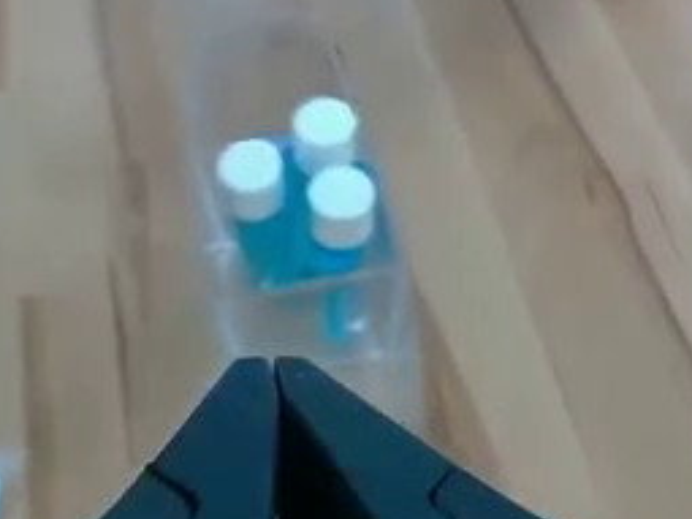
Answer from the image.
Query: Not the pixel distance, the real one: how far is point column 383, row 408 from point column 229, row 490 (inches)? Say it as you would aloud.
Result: Twelve inches.
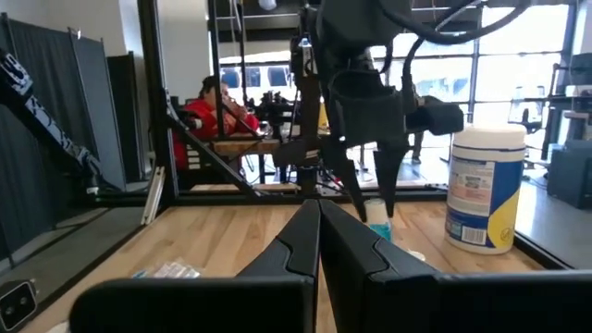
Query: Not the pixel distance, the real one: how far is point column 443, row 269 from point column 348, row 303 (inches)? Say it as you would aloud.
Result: Nineteen inches.
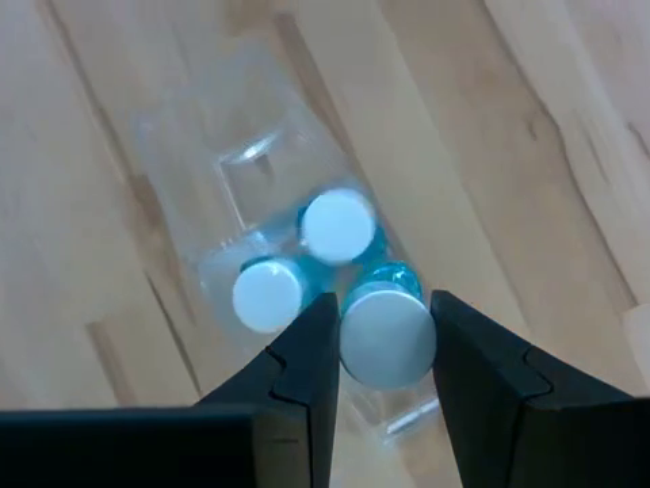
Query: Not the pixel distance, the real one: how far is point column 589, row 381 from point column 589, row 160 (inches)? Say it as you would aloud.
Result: Eight inches.
